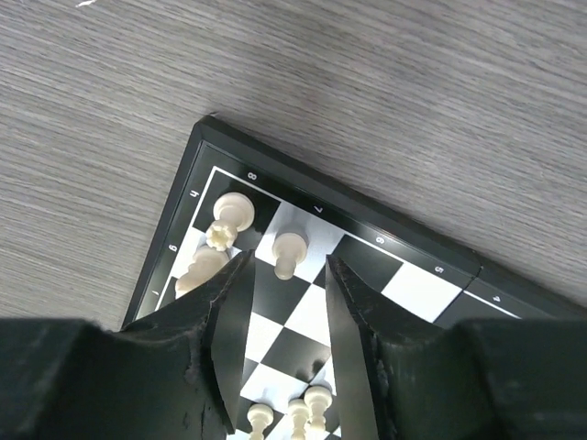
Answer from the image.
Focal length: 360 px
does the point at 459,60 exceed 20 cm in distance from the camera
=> no
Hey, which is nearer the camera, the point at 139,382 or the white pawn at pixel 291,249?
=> the point at 139,382
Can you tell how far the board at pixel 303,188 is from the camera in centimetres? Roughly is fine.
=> about 15 cm
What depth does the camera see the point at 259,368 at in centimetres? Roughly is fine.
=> about 20 cm
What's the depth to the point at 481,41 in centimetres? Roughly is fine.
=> about 14 cm
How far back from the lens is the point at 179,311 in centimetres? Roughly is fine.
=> about 9 cm
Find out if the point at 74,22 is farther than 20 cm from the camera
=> no
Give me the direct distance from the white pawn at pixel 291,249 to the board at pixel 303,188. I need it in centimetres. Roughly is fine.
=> about 3 cm
